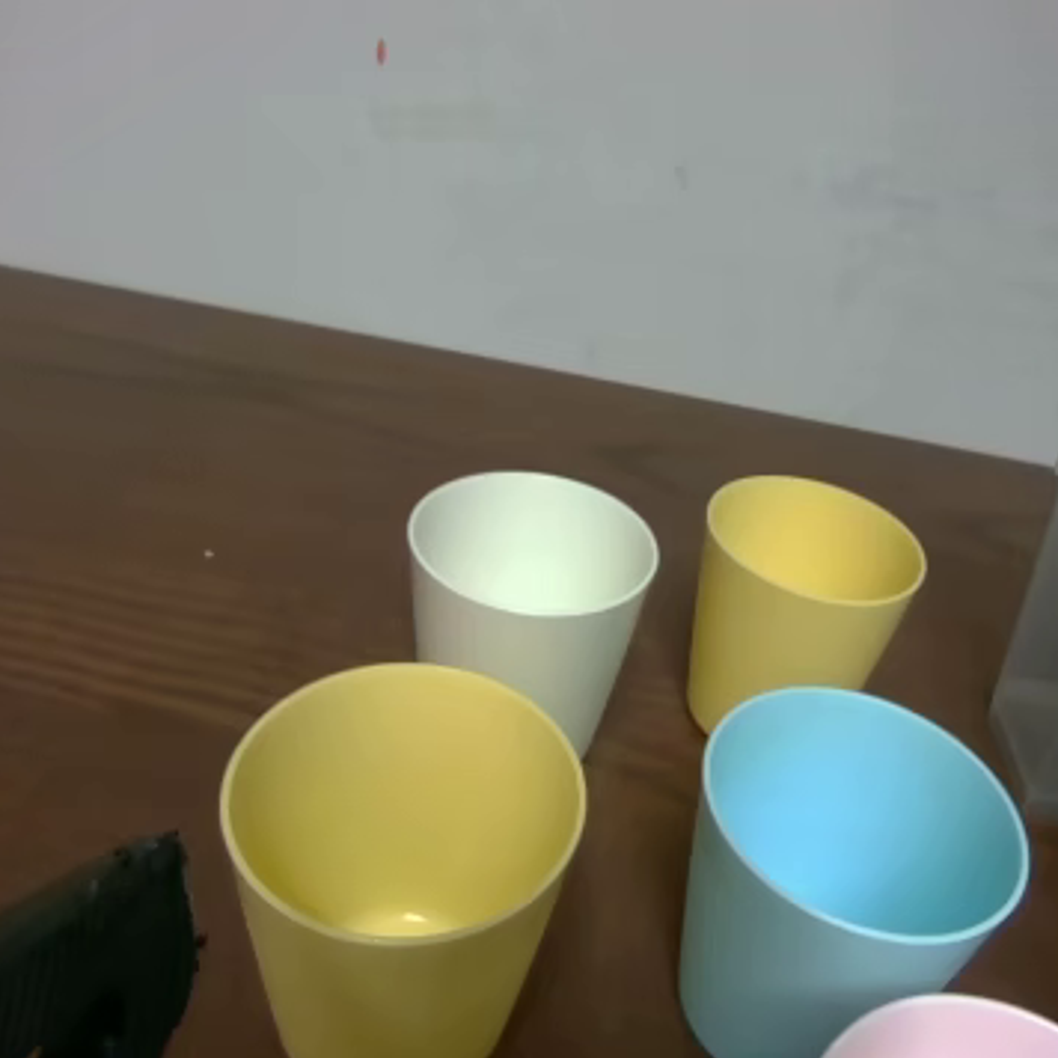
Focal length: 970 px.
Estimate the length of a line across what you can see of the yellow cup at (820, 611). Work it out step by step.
Actual span: about 6.4 cm
Endpoints: (700, 597), (898, 621)
Span in the image = sqrt((898 - 700)^2 + (621 - 597)^2) = 199 px
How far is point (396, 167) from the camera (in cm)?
54.4
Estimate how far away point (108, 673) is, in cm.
33.4
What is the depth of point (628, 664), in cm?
38.6
